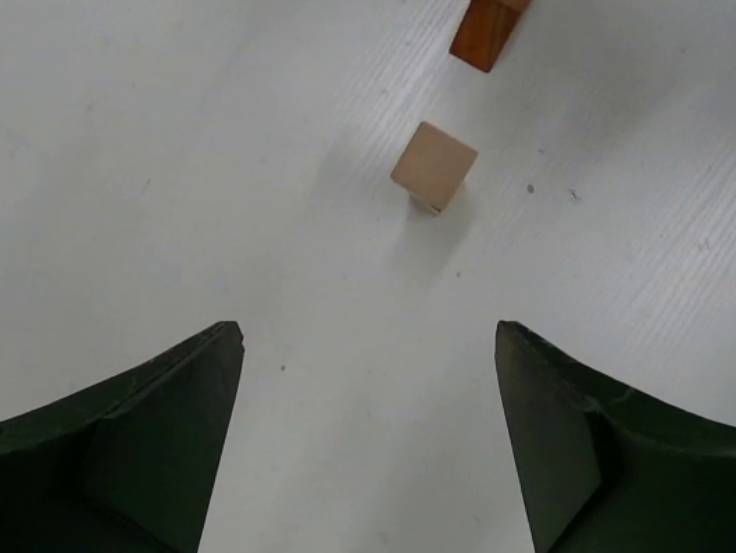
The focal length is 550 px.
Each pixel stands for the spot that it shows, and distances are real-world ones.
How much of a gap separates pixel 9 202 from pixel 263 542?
0.964 feet

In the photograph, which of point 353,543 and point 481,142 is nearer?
point 481,142

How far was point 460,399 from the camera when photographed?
35.6 centimetres

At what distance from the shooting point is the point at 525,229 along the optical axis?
1.126ft

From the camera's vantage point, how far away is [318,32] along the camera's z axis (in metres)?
0.35

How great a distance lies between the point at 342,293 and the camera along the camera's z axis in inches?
14.14

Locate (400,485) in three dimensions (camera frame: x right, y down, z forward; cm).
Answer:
(2.2, 14.0, 36.5)

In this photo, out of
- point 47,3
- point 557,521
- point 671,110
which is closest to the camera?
point 557,521

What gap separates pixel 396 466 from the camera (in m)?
0.36

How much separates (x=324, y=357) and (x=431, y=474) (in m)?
0.11

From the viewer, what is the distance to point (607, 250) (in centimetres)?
33.8

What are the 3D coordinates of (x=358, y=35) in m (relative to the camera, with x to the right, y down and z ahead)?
(-0.006, -0.154, 0.346)

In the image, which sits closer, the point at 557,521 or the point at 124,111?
the point at 557,521

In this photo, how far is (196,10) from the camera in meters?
0.36

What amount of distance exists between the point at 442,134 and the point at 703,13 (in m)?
0.21

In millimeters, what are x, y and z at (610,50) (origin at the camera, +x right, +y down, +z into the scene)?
(150, -140, 329)

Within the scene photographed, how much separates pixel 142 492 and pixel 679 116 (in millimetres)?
356

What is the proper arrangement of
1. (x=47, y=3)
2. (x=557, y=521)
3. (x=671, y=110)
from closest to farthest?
1. (x=557, y=521)
2. (x=671, y=110)
3. (x=47, y=3)

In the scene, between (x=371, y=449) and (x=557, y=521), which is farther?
(x=371, y=449)

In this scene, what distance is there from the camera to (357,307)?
35.9 centimetres

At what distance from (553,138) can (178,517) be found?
0.31m

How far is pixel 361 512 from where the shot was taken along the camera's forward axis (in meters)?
0.37

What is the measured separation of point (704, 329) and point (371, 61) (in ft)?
0.89
